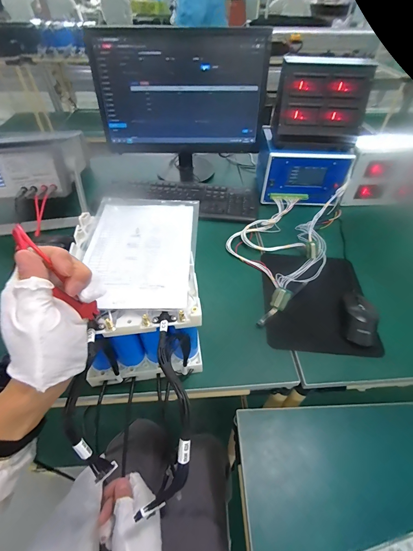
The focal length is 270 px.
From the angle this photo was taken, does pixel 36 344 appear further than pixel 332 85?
No

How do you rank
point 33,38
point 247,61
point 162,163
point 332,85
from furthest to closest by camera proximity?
point 33,38, point 162,163, point 247,61, point 332,85

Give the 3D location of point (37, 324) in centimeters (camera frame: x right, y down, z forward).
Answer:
(-13.0, 3.8, 20.9)

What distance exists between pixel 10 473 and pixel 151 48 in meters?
0.83

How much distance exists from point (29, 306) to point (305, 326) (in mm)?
454

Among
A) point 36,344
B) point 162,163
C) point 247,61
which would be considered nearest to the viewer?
point 36,344

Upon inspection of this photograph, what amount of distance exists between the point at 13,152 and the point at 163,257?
0.43m

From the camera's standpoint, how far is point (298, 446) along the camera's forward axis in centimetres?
45.2

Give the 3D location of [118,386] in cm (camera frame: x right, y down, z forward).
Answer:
(-13.6, 17.3, 42.5)

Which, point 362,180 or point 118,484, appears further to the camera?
point 362,180

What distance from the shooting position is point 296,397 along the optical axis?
0.51m

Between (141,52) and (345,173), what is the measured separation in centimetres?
57.1

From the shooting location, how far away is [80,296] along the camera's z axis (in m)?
0.26

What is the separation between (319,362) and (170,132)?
0.70 metres

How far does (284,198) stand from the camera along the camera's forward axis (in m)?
0.72

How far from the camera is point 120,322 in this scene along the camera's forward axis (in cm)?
32.9

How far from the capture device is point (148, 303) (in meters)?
0.33

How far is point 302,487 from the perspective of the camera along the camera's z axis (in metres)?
0.42

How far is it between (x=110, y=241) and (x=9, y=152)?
34.8 cm

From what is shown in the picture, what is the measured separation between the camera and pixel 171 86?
69.5cm

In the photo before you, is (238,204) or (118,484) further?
(238,204)

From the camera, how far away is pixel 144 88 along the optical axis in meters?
0.70

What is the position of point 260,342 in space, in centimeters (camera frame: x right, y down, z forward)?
(9.8, 12.1, 49.3)
